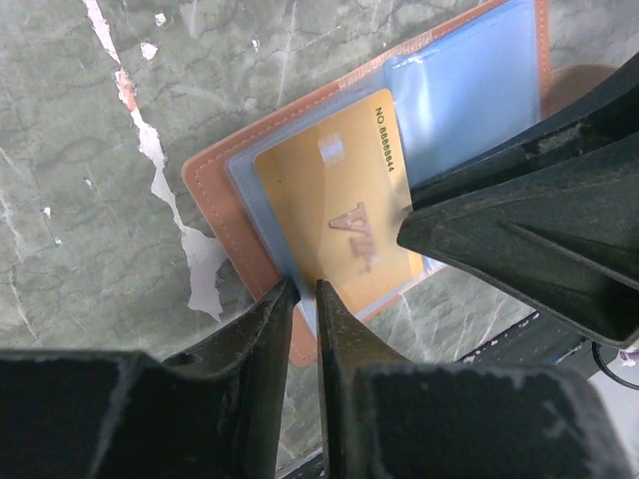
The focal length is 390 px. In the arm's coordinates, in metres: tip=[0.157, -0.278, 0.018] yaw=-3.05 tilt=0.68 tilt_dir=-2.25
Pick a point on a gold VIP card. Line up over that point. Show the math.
Gold VIP card: at (333, 180)
Spot straight below the gripper: (314, 285)
Error right in the image ≈ 0.005 m
Error up in the image ≈ 0.043 m
Image right, in the arm's axes = (cos(yaw), sin(yaw)) = (cos(-3.05), sin(-3.05)) = (-0.996, -0.091)
Image up, in the arm's axes = (-sin(yaw), cos(yaw)) = (0.091, -0.996)
Move = error right × image right + error up × image up = 0.005 × (-0.996, -0.091) + 0.043 × (0.091, -0.996) = (-0.001, -0.043) m
Target = tip + move = (0.157, -0.278) + (-0.001, -0.043) = (0.156, -0.321) m
Length of the move = √((-0.001)² + (-0.043)²) = 0.043 m
Lined up before moving (within 0.02 m)? 0.043 ≥ 0.02, so no
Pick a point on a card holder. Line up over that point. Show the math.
Card holder: at (415, 67)
Spot straight below the gripper: (314, 285)
Error right in the image ≈ 0.042 m
Error up in the image ≈ 0.078 m
Image right, in the arm's axes = (cos(yaw), sin(yaw)) = (cos(-3.05), sin(-3.05)) = (-0.996, -0.091)
Image up, in the arm's axes = (-sin(yaw), cos(yaw)) = (0.091, -0.996)
Move = error right × image right + error up × image up = 0.042 × (-0.996, -0.091) + 0.078 × (0.091, -0.996) = (-0.035, -0.082) m
Target = tip + move = (0.157, -0.278) + (-0.035, -0.082) = (0.122, -0.360) m
Length of the move = √((-0.035)² + (-0.082)²) = 0.089 m
Lined up before moving (within 0.02 m)? 0.089 ≥ 0.02, so no
